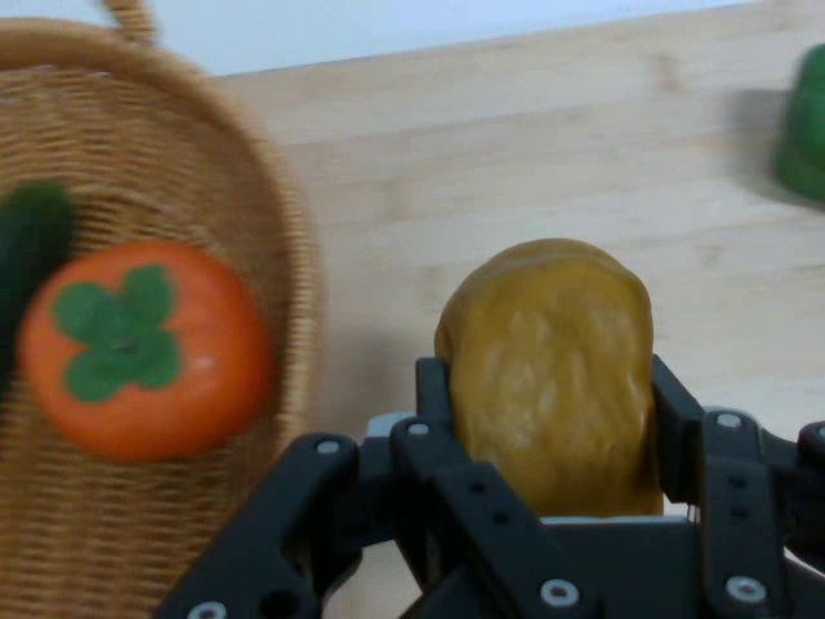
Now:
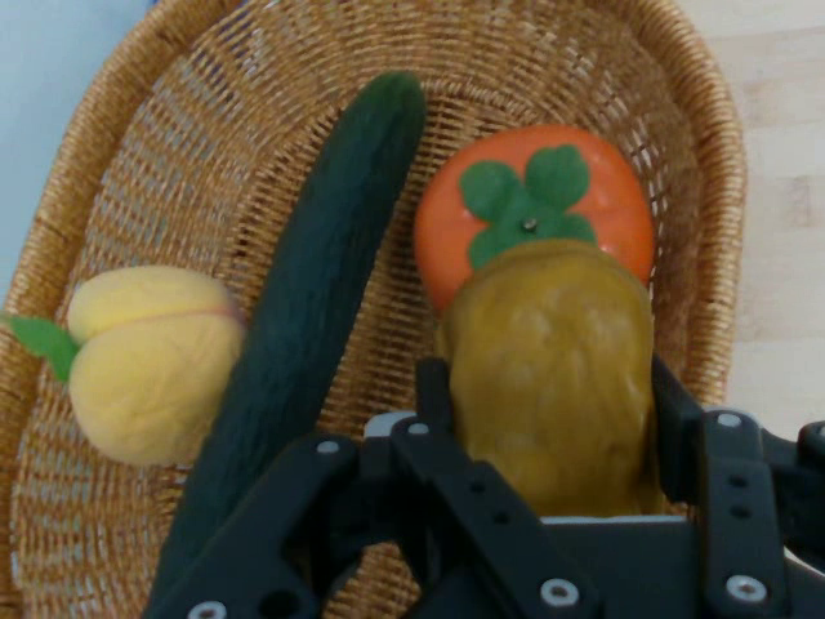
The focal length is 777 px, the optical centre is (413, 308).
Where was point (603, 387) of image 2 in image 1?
moved
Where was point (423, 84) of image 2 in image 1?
[77, 189]
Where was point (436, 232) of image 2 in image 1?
[35, 356]
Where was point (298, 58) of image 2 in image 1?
out of view
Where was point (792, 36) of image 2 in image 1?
[427, 133]
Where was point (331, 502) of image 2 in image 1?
on the gripper
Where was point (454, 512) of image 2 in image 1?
on the gripper
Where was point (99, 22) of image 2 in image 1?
out of view
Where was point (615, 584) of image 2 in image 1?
on the gripper
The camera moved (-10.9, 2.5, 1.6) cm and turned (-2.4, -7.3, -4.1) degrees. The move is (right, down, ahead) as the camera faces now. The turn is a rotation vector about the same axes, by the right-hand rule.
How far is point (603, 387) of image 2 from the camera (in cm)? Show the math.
Same point in image 1: it moved, so can't triangulate
Estimated depth ≈ 16.2 cm
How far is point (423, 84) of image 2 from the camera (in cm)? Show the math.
Same point in image 1: (77, 189)
Lens distortion: small
With the camera's turn undone = (77, 189) rotated by (2.4, 7.3, 4.1) degrees = (197, 142)
Shift in x = 197 - 423 = -226 px
Pixels from centre = 197 - 413 = -216 px
Depth = (focal length · move right - pixels from centre · move ahead) / shift = (777 · (-10.9) - (-216) · 1.6) / (-226) = (-8469.3 - (-345.6)) / (-226) = -8123.7 / (-226) = 35.9 cm
